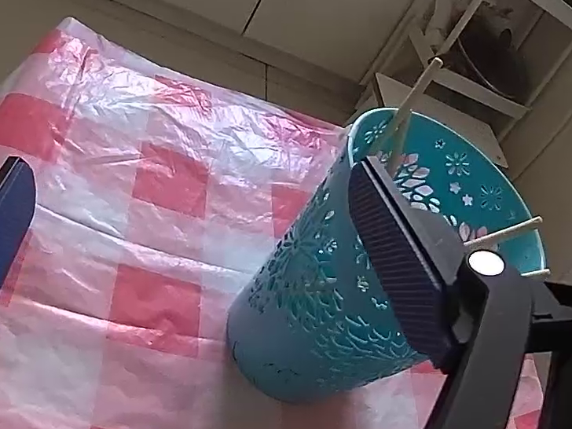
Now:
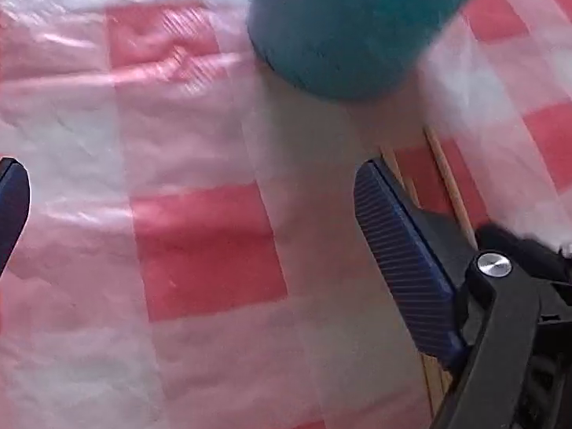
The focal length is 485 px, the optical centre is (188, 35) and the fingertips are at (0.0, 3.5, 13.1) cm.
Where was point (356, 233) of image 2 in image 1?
out of view
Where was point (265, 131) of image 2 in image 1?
[211, 410]
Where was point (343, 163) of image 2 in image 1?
out of view
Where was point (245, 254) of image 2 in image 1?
out of view
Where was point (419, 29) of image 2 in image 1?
[360, 378]
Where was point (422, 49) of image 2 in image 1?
[358, 385]
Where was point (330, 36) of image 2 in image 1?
[290, 367]
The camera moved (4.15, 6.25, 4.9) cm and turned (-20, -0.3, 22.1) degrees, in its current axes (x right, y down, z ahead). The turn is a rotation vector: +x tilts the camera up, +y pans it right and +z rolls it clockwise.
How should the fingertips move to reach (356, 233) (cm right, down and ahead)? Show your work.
In image 1: out of view, so can't triangulate
Depth by eye ~ 19.2 cm
Right of the camera ~ 7.4 cm
Down from the camera ~ 8.8 cm
From the fingertips = (right, down, depth) - fingertips = (7.4, 8.8, 19.2) - (0.0, 3.5, 13.1) = (7.4, 5.3, 6.1) cm
Is that point where the fingertips would close? no
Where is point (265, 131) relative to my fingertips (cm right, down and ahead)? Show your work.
In image 1: (211, 410)
Lens distortion: too large to triangulate
Depth by eye ~ 22.4 cm
Right of the camera ~ 3.7 cm
Down from the camera ~ 4.5 cm
From the fingertips = (right, down, depth) - fingertips = (3.7, 4.5, 22.4) - (0.0, 3.5, 13.1) = (3.7, 1.0, 9.3) cm
Is that point where the fingertips would close? no
